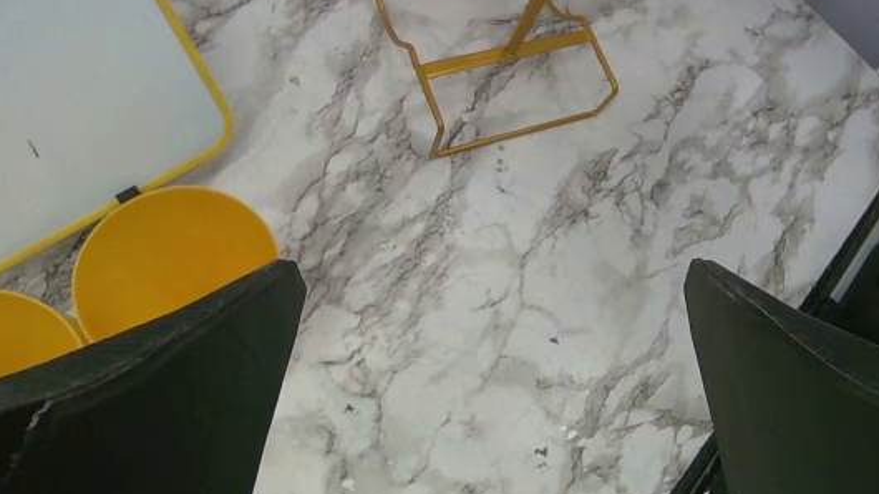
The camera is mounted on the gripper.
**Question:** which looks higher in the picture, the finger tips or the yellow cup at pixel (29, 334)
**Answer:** The finger tips

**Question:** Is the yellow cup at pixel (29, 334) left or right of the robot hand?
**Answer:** left

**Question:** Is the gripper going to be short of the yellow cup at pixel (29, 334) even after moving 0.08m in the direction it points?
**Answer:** No

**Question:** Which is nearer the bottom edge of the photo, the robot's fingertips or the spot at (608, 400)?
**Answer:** The spot at (608, 400)

